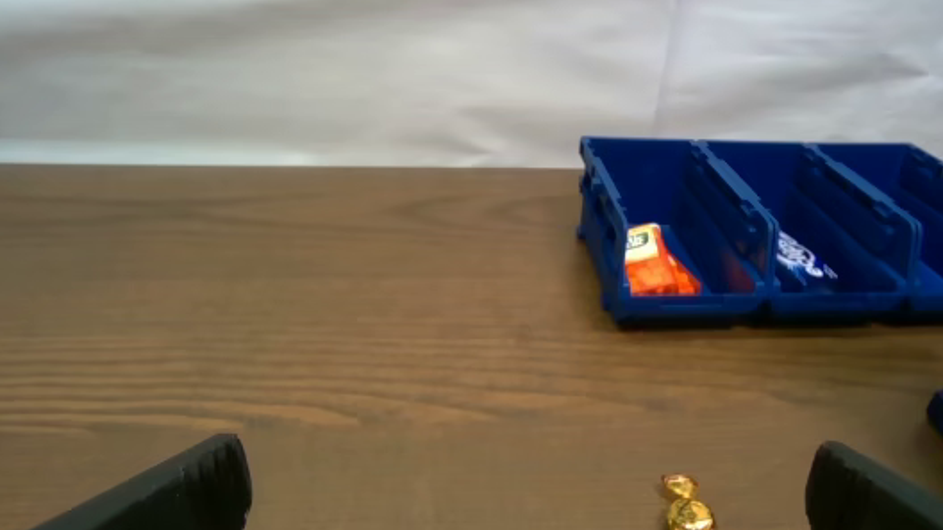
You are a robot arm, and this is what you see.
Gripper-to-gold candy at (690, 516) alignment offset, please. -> right by 2.8 inches, down by 5.8 inches
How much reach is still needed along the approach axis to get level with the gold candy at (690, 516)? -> 4.6 inches
